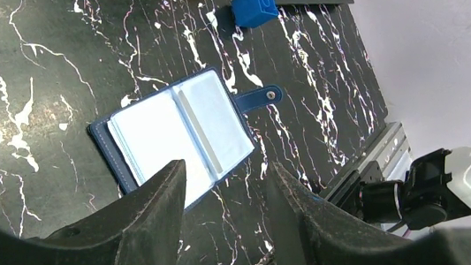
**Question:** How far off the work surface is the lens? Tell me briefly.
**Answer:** The lens's height over the work surface is 24.9 cm.

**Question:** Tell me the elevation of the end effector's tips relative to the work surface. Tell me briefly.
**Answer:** The tool tip's height over the work surface is 14.2 cm.

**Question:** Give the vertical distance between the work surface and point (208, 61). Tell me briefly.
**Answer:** Relative to the work surface, the height of point (208, 61) is 0.0 cm.

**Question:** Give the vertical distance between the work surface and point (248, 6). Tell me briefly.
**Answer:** Point (248, 6) is 2.6 cm above the work surface.

